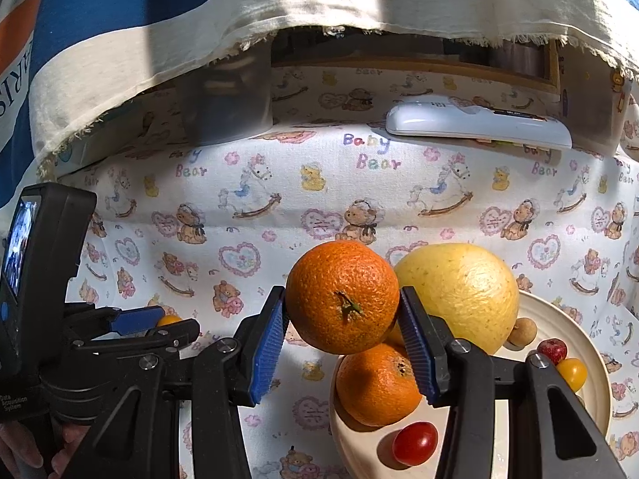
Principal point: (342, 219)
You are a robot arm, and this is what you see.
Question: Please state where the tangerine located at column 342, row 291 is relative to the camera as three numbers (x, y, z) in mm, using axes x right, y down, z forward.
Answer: 0, 26, 101

